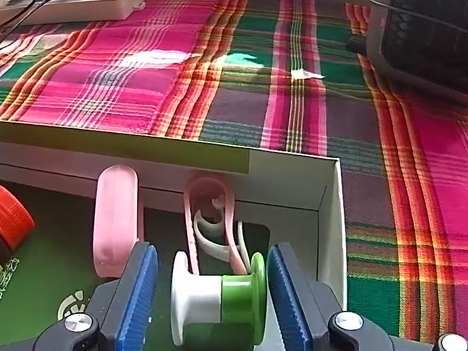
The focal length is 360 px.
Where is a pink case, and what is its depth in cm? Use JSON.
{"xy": [115, 221], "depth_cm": 13.9}
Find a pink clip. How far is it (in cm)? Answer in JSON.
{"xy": [191, 220], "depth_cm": 14.5}
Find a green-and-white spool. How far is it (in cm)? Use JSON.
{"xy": [220, 300], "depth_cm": 10.6}
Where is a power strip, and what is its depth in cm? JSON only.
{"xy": [53, 3], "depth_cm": 34.4}
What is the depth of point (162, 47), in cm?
29.7
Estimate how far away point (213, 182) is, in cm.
15.8
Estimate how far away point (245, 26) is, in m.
0.33
